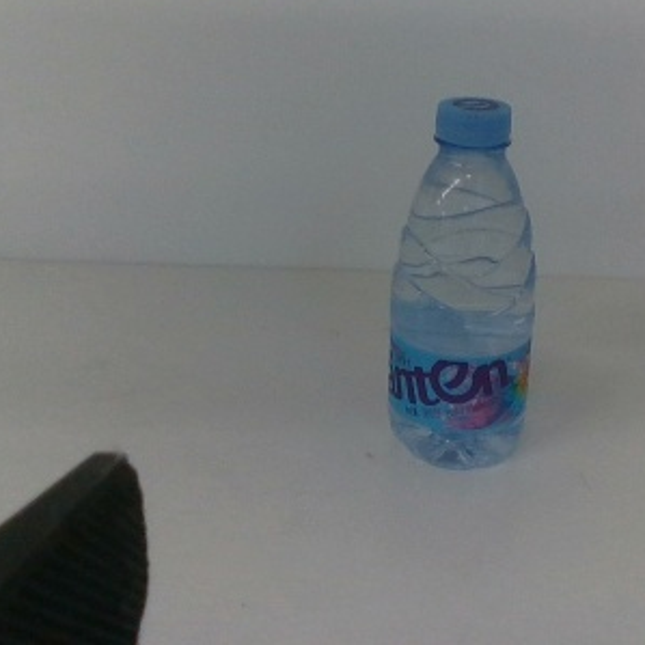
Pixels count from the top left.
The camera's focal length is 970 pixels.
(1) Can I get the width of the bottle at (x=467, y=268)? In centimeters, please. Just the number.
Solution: 6.4
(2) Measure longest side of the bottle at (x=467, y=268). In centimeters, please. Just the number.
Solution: 17.1
